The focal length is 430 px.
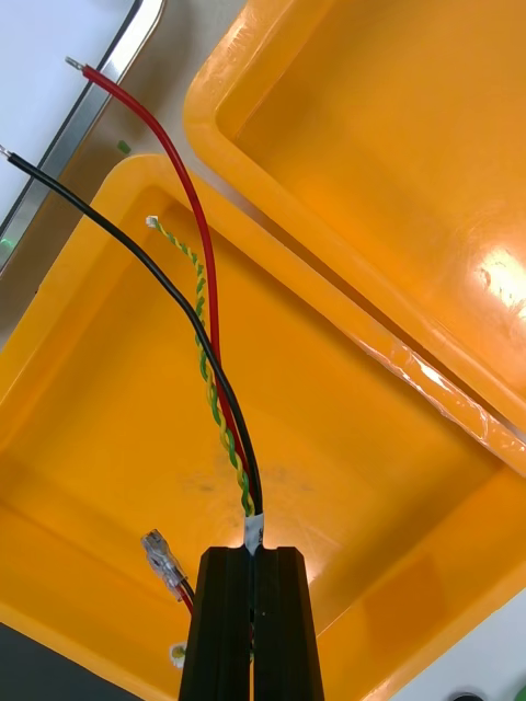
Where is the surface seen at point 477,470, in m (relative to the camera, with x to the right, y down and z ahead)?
(0.166, 0.090, 0.320)

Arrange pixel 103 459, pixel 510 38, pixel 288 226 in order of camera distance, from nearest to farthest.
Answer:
pixel 288 226 < pixel 510 38 < pixel 103 459

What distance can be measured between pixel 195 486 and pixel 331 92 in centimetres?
27.9

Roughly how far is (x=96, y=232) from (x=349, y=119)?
6.29 inches

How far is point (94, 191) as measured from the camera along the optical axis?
0.880ft

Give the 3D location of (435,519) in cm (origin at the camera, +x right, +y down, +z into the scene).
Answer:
(14.1, 13.2, 33.3)

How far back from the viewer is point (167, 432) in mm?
313

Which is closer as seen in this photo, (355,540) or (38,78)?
(38,78)

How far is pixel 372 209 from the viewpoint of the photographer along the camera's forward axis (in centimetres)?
26.8

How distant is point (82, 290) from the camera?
232mm

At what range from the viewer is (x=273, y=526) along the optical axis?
0.336 meters

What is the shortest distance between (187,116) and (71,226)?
118 millimetres

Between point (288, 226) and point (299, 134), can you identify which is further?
point (299, 134)

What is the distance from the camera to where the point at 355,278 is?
21.8 cm

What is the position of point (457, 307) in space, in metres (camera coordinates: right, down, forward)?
(0.135, -0.028, 0.285)

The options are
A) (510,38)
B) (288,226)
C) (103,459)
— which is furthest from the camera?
(103,459)

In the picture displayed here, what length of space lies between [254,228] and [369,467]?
202 mm

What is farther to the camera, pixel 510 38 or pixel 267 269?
pixel 510 38

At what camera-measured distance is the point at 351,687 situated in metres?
0.312

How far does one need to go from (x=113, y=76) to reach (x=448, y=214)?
0.694 ft

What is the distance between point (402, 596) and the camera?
12.77 inches

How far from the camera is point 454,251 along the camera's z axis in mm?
274

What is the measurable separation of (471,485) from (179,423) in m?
0.224
